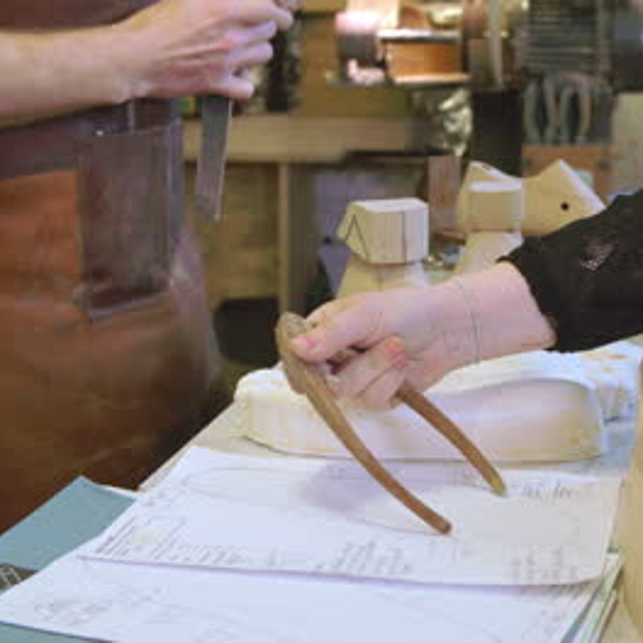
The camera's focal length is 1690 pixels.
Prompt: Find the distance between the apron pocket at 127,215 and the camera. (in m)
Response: It's roughly 1.58 m from the lens.

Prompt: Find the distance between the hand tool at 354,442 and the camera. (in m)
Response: It's roughly 1.24 m from the lens.

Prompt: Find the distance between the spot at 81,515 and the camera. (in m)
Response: It's roughly 1.26 m from the lens.

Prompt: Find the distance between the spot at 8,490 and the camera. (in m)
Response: It's roughly 1.55 m from the lens.

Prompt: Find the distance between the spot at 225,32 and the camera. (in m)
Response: It's roughly 1.60 m from the lens.

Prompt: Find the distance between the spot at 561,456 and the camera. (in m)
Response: It's roughly 1.39 m from the lens.

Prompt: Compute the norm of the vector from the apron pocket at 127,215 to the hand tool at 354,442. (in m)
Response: Around 0.45 m.

